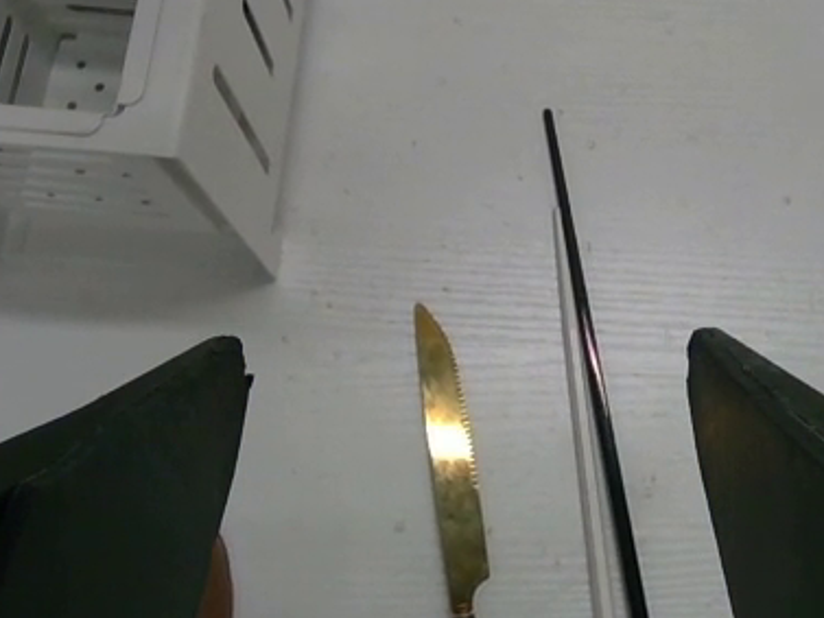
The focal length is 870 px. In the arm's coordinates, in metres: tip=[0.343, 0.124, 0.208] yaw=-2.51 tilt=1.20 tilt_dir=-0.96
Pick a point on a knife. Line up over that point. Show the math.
Knife: pixel (444, 409)
Going straight down, the gripper lands at: (455, 450)
Gap right in the image ≈ -0.004 m
Gap up in the image ≈ 0.015 m
Image right, in the arm's axes = (cos(yaw), sin(yaw)) = (cos(-2.51), sin(-2.51)) = (-0.807, -0.590)
Image up, in the arm's axes = (-sin(yaw), cos(yaw)) = (0.590, -0.807)
Move = gap right × image right + gap up × image up = -0.004 × (-0.807, -0.590) + 0.015 × (0.590, -0.807) = (0.012, -0.010) m
Target = tip + move = (0.343, 0.124) + (0.012, -0.010) = (0.355, 0.114) m
Distance to move = √(0.012² + (-0.010)²) = 0.016 m
Lined up to begin with (within 0.02 m)? 0.016 < 0.02, so yes
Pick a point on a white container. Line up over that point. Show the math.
White container: pixel (46, 9)
Going straight down, the gripper lands at: (455, 450)
Gap right in the image ≈ -0.150 m
Gap up in the image ≈ 0.151 m
Image right, in the arm's axes = (cos(yaw), sin(yaw)) = (cos(-2.51), sin(-2.51)) = (-0.807, -0.590)
Image up, in the arm's axes = (-sin(yaw), cos(yaw)) = (0.590, -0.807)
Move = gap right × image right + gap up × image up = -0.150 × (-0.807, -0.590) + 0.151 × (0.590, -0.807) = (0.210, -0.033) m
Target = tip + move = (0.343, 0.124) + (0.210, -0.033) = (0.553, 0.091) m
Distance to move = √(0.210² + (-0.033)²) = 0.213 m
Lined up to begin with (within 0.02 m)? 0.213 ≥ 0.02, so no
